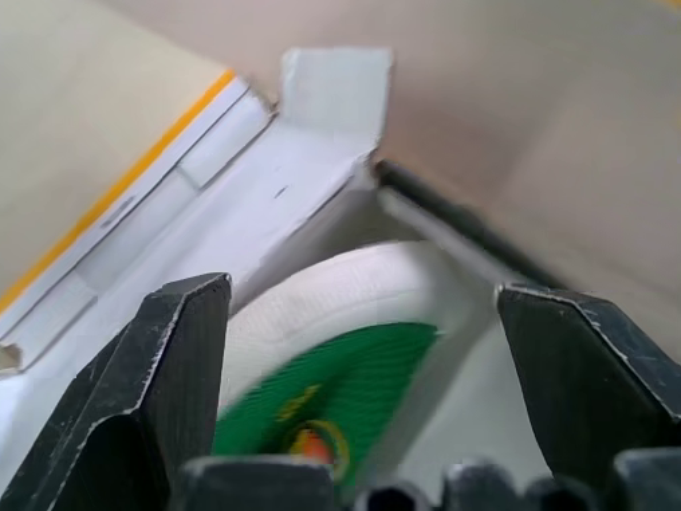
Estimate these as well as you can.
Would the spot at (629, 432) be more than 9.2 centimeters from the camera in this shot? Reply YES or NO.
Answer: NO.
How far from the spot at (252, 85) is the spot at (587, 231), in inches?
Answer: Around 5.8 inches.
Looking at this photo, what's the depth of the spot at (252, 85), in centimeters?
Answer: Around 22.8 centimeters.
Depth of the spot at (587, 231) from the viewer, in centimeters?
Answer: Around 15.9 centimeters.
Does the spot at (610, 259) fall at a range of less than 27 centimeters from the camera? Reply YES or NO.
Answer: YES.
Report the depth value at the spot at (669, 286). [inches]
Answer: Around 5.8 inches.
